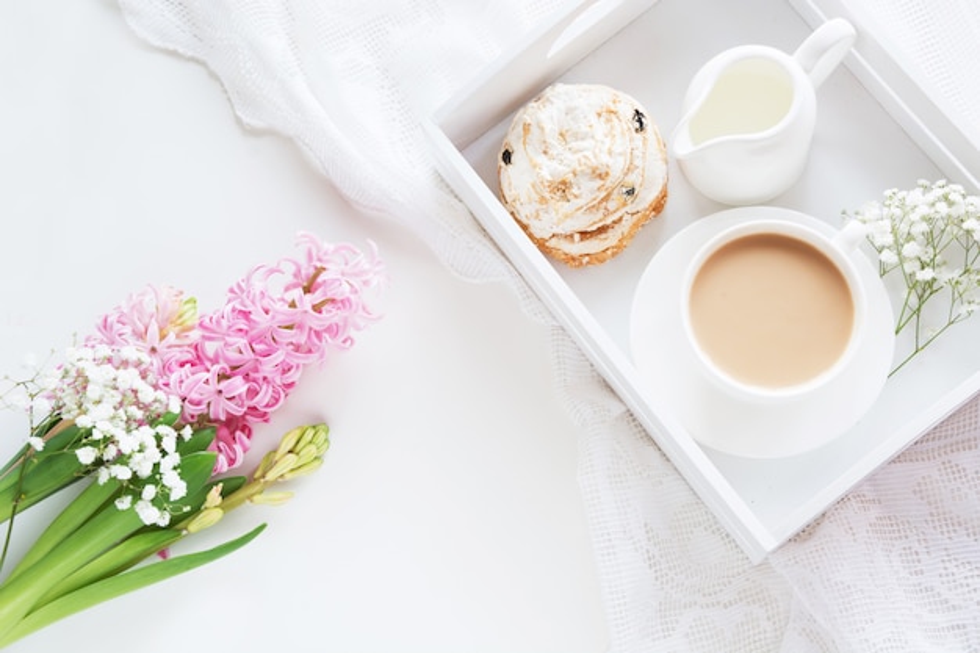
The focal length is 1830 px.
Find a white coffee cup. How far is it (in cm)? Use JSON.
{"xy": [775, 307], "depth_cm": 101.0}
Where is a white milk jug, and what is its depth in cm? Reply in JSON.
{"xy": [755, 116], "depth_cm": 102.5}
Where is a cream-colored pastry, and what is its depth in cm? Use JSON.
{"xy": [583, 171], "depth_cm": 101.6}
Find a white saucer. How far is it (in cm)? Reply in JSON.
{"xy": [724, 407], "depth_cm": 100.1}
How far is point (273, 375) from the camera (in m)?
1.016
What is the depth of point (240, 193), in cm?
109.6
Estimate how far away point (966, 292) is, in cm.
102.1
